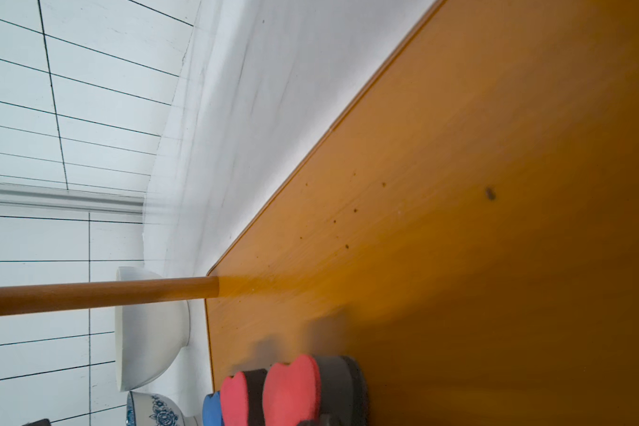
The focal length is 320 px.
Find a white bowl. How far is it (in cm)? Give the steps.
Location: (152, 327)
Edge pixels: (116, 347), (187, 344)
Size in the image = √((187 − 116)² + (347 − 344)²) = 71 px
Real size ≈ 6.9 cm
Distance = focal length × real size ÷ size in the image = 320 × 6.9 ÷ 71 = 31.1 cm
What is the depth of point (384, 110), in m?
0.10
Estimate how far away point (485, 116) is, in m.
0.08
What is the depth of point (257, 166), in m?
0.21
